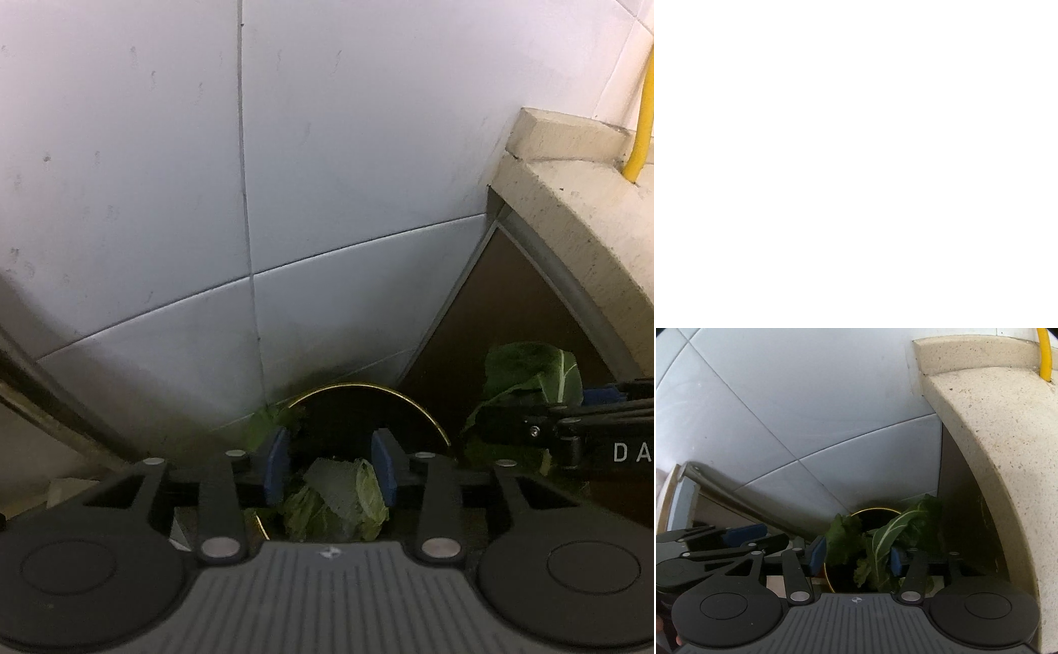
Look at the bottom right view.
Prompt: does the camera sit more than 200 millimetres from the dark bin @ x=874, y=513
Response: Yes

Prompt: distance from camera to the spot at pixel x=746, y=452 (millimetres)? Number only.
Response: 248

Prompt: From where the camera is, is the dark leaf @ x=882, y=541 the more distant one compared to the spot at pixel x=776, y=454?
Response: No

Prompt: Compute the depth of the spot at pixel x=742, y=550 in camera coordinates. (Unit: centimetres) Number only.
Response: 13

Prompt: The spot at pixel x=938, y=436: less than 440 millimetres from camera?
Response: Yes

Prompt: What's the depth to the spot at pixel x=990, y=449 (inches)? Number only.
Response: 4

